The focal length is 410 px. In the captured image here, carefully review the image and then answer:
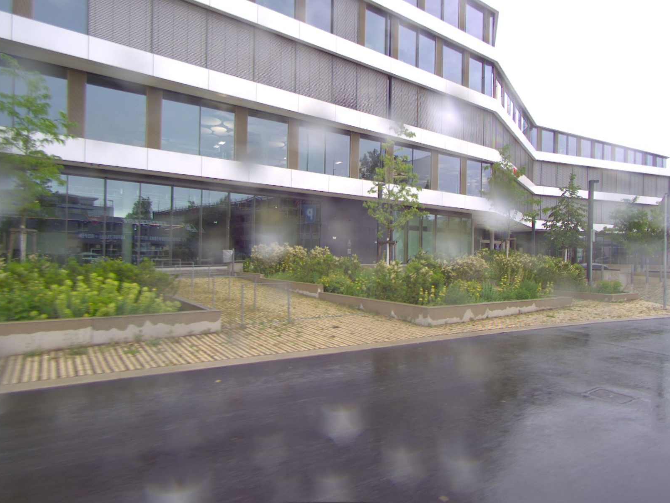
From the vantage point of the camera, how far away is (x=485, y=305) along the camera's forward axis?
9.61m

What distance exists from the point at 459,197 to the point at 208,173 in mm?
20401

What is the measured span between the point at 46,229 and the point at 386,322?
731 inches

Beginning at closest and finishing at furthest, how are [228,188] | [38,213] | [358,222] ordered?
1. [38,213]
2. [228,188]
3. [358,222]

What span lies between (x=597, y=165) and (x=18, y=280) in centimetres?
6616

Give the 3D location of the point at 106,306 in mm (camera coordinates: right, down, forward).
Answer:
(-3584, 829, 6443)

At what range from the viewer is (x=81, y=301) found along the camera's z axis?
6983mm

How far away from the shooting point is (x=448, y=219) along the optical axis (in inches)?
1929

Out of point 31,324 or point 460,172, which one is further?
point 460,172

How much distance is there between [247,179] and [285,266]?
9.00m

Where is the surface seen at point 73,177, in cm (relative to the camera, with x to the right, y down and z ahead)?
(-1261, -340, 1979)

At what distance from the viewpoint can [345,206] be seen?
2932 cm

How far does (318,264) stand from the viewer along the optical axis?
13.8 metres

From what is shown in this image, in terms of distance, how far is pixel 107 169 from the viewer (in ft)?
68.6

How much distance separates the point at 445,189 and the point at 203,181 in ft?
61.6

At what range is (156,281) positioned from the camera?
330 inches

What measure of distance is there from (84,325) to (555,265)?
15210 mm

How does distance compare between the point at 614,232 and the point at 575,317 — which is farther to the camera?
the point at 614,232

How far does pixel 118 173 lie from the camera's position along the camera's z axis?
21.0 metres

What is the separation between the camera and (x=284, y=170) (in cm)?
2491

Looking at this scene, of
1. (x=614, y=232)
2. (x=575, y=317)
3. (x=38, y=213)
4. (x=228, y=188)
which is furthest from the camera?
(x=614, y=232)

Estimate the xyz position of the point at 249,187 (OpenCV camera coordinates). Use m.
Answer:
(-5.22, -3.73, 25.13)

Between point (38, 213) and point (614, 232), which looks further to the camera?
point (614, 232)
